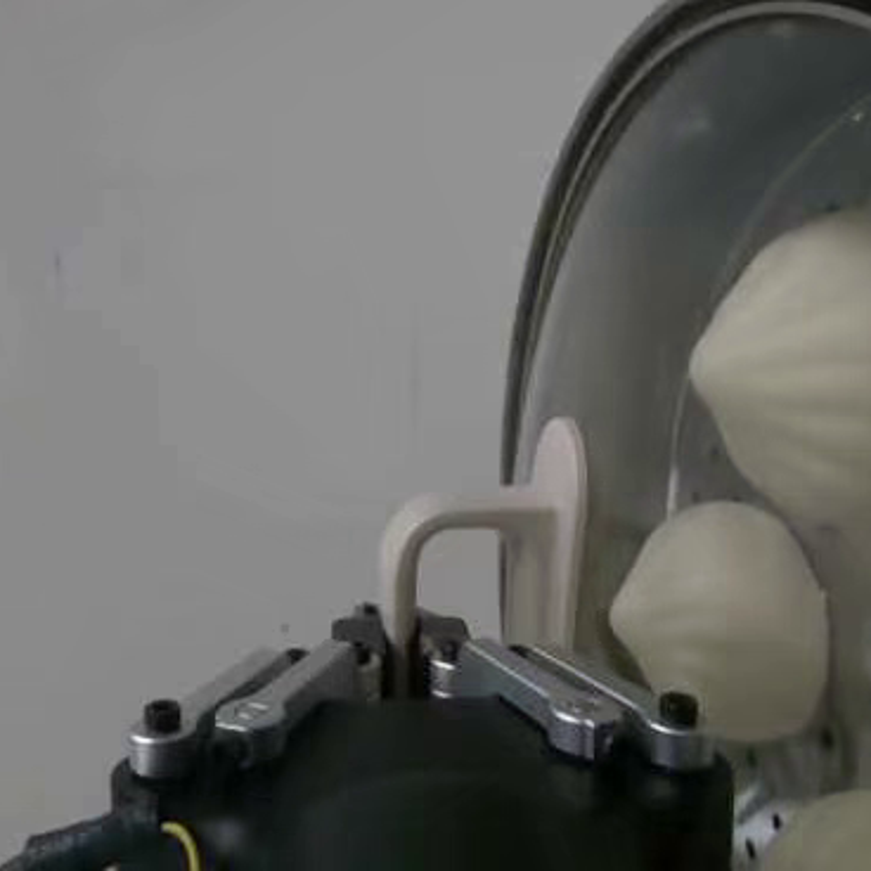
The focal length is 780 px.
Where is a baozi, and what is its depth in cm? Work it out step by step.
Location: (860, 368)
Endpoints: (859, 211), (859, 521)
Size in the image = 521 - 211 = 310 px
Physical size ≈ 7.2 cm
Depth = focal length · physical size / size in the image = 780 · 7.2 / 310 = 18.1 cm
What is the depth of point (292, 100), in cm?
47.0
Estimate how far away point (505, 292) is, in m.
0.48
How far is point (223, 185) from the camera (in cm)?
47.2
